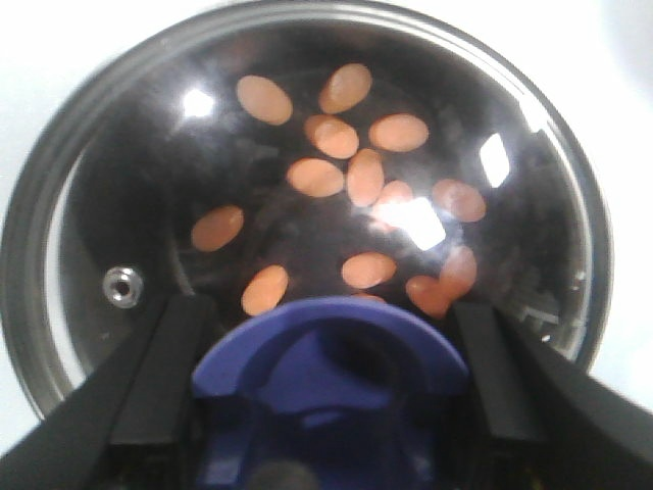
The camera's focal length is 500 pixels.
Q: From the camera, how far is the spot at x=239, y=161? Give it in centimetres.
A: About 21.9 centimetres
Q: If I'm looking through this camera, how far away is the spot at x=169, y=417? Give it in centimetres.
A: About 7.6 centimetres
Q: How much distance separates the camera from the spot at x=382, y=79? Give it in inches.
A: About 7.6 inches
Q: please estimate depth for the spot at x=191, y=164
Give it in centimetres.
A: About 21.1 centimetres
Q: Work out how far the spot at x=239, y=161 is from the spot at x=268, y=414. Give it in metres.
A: About 0.140 metres
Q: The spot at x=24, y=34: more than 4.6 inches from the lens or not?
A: Yes
